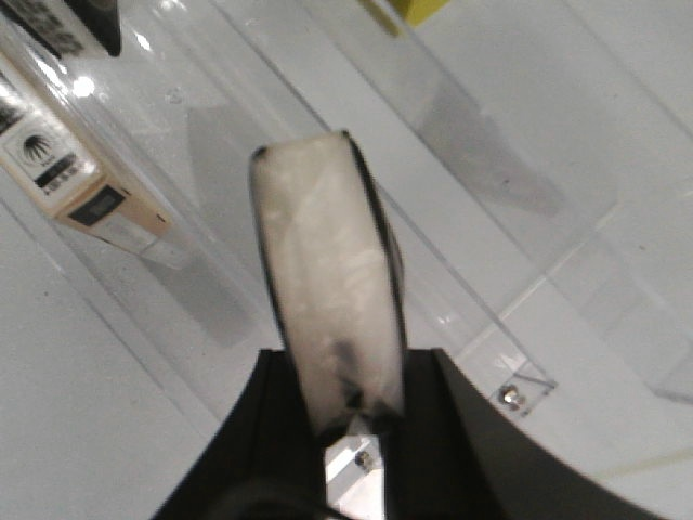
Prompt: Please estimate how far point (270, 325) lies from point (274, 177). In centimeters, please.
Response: Looks like 18.1 cm.

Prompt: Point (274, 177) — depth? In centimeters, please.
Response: About 8.4 cm.

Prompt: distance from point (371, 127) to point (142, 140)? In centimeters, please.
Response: Looks like 11.4 cm.

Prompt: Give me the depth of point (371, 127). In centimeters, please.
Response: 27.4 cm or so.

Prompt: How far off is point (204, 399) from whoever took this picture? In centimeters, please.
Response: Somewhere near 24.9 cm.

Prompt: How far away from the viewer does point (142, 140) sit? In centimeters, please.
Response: Close to 26.1 cm.

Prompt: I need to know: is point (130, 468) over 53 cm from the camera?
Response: No

